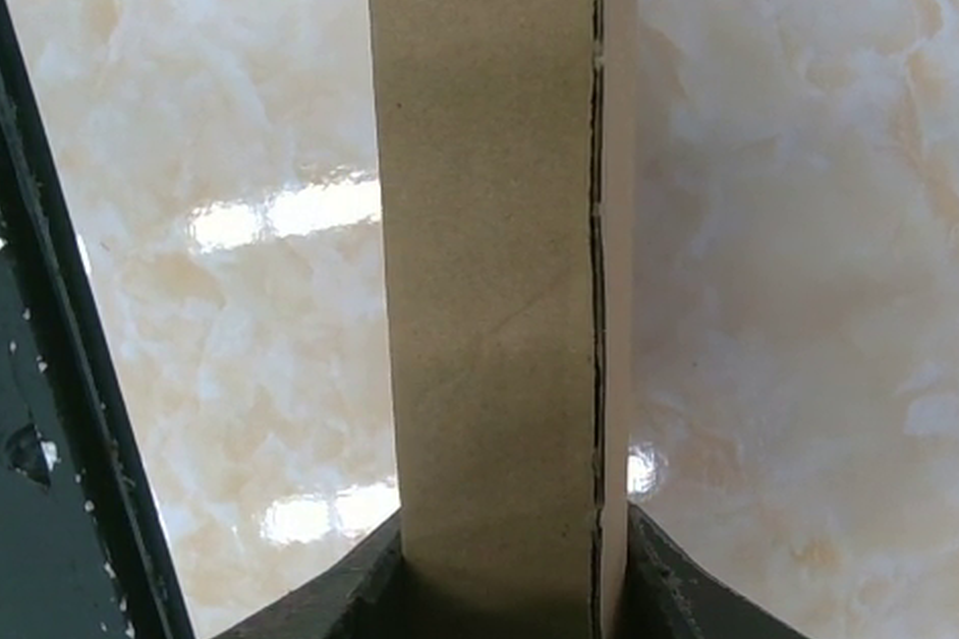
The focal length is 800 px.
> How far are the gripper fingertips from the cardboard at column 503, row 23? In metres, please. Answer in a sentence.
That's about 0.086 meters.
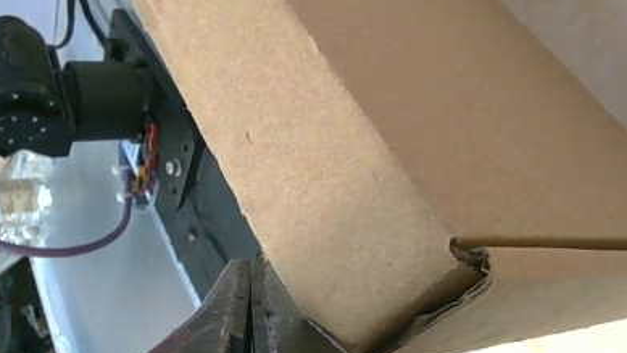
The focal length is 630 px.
> How far are the gripper fingertips from the cardboard at column 415, row 157? In metres, please. Answer in a sentence.
That's about 0.057 meters.
